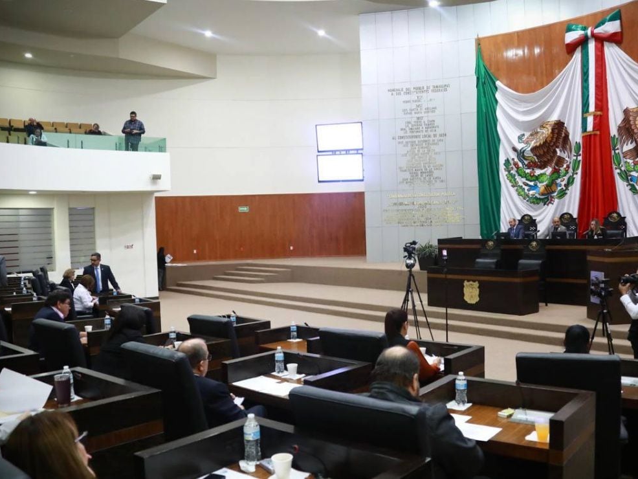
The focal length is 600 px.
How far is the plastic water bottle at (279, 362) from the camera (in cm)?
439.5
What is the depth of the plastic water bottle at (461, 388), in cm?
344.3
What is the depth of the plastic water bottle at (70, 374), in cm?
375.6
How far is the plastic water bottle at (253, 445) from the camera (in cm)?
258.6
